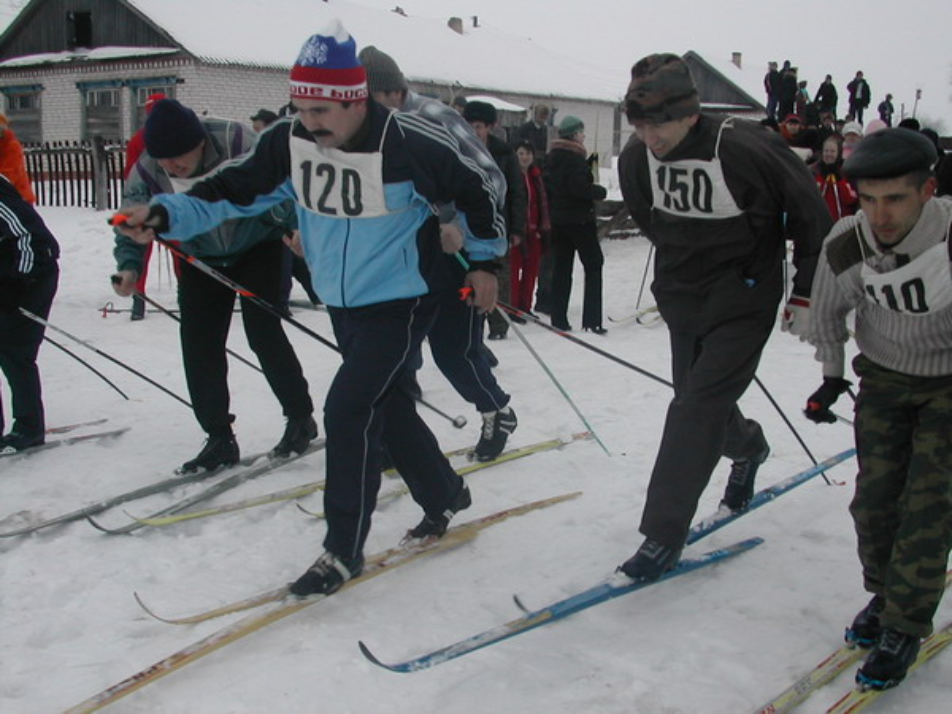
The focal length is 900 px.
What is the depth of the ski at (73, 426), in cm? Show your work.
Edges: (45, 432), (107, 422)
True size ≈ 36.4 cm
Size in pixels = √((107 - 45)² + (432 - 422)²) = 63 px
Distance = focal length · true size / size in pixels = 900 · 36.4 / 63 = 520.0 cm
